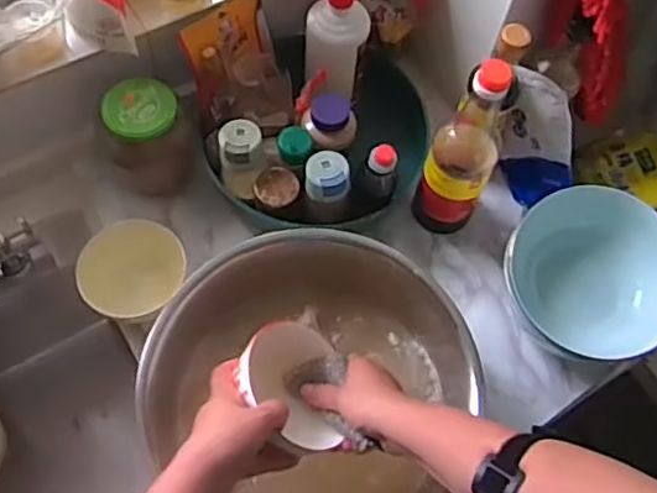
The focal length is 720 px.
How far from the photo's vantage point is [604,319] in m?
0.83

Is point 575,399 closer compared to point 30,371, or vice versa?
point 575,399

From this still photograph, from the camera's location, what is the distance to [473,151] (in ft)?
2.62

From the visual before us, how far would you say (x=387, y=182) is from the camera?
84.0 cm

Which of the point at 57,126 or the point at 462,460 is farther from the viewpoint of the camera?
the point at 57,126

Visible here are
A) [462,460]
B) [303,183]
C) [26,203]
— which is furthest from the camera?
[26,203]

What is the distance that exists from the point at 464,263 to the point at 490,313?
0.226 feet

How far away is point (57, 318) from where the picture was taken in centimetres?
99.0

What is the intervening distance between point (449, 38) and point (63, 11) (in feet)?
1.53

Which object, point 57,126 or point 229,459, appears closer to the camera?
point 229,459

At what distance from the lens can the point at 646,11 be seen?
0.94 m

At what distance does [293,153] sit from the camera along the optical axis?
32.21 inches

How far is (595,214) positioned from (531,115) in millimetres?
144

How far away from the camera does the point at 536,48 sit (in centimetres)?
88.0

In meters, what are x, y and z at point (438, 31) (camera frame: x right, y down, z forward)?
(0.145, -0.283, 0.933)

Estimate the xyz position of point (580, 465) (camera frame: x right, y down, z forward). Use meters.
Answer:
(0.176, 0.151, 0.509)

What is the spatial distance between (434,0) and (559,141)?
0.24 meters

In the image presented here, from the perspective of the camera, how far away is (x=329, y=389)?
2.308 feet

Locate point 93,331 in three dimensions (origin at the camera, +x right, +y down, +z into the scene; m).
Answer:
(-0.323, 0.116, 1.006)

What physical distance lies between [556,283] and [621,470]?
0.37 m

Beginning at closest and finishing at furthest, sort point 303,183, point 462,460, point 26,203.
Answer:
point 462,460
point 303,183
point 26,203

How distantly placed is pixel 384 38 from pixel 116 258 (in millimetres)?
447

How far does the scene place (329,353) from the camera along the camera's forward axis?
2.409 ft
